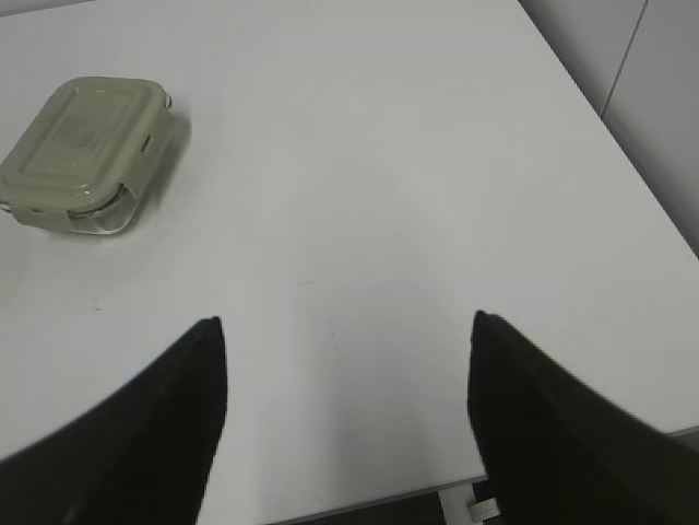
Operator: What's the sideways correction so the jaws line up with the lunch box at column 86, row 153? Use centimetres. Leave out the unit. Count right as positive.
Robot: -18.5
Operator: how far do the fingers have to go forward to get to the lunch box
Use centimetres. Leave out the unit.
Robot: 29.1
